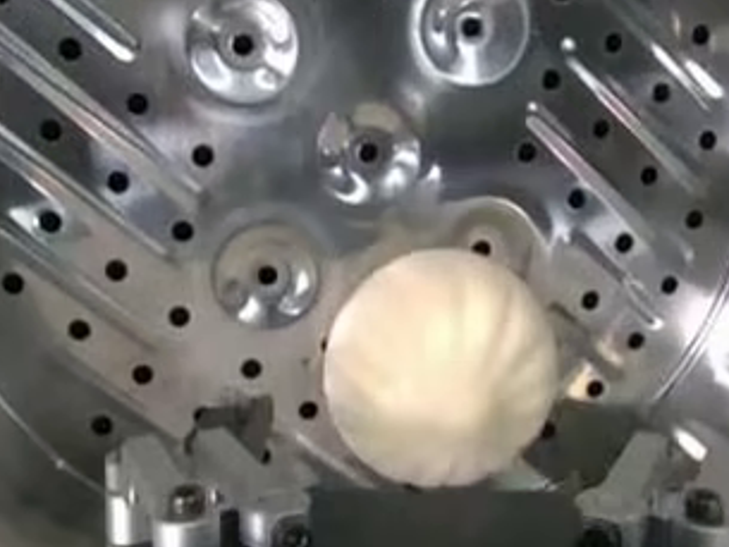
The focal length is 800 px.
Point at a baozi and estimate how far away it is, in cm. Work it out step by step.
Location: (440, 366)
Edges: (323, 366), (560, 366)
Apparent size = 560 - 323 = 237 px
Physical size: about 7.3 cm
Depth = focal length * physical size / apparent size = 800 * 7.3 / 237 = 24.6 cm
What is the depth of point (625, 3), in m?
0.26
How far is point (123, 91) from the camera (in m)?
0.23
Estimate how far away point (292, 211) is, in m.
0.25
